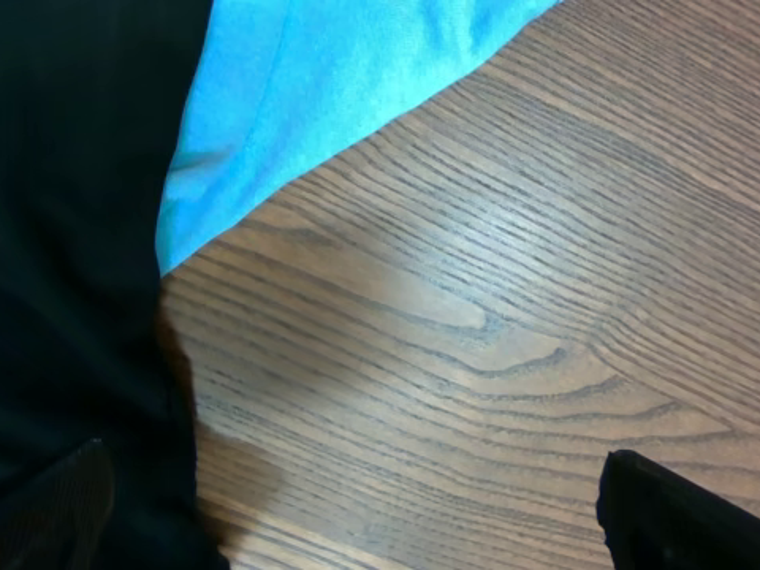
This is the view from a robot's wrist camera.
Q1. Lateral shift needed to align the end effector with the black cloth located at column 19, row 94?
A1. 0.120 metres left.

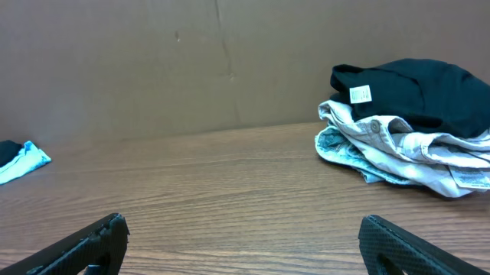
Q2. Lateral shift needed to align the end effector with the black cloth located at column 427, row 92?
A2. 0.293 metres right.

